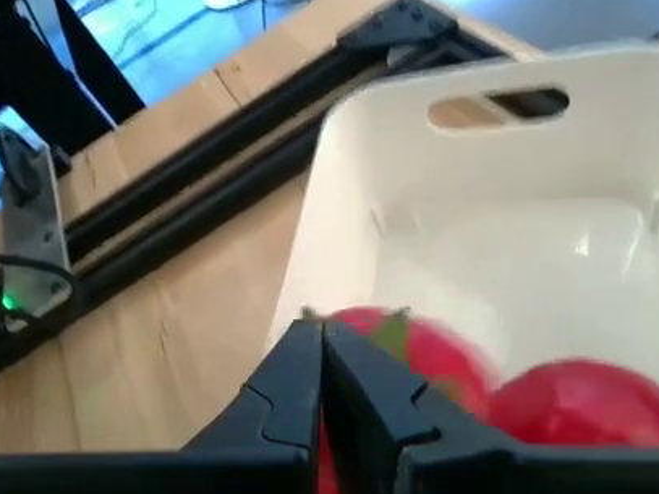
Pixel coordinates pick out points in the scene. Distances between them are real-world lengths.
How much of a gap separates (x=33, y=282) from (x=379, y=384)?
0.325m

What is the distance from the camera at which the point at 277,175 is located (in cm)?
33.8

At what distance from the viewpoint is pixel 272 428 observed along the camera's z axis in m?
0.062

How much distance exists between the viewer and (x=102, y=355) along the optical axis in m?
0.309

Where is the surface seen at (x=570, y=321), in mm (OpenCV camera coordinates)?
(100, 31, 230)

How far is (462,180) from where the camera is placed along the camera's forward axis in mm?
271

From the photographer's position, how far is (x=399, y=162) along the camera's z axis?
0.875 ft

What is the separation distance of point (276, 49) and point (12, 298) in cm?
28.0

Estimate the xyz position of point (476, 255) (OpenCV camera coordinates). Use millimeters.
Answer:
(70, 4, 263)

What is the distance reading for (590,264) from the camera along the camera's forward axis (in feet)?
0.794

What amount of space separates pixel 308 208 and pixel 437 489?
0.167 m

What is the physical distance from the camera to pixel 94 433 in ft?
0.912

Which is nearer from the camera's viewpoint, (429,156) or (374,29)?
(429,156)

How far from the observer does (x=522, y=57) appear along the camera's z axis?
31.8 cm

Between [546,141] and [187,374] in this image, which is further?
[187,374]

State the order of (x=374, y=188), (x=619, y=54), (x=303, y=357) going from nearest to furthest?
(x=303, y=357) → (x=619, y=54) → (x=374, y=188)

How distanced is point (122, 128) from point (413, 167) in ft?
0.972
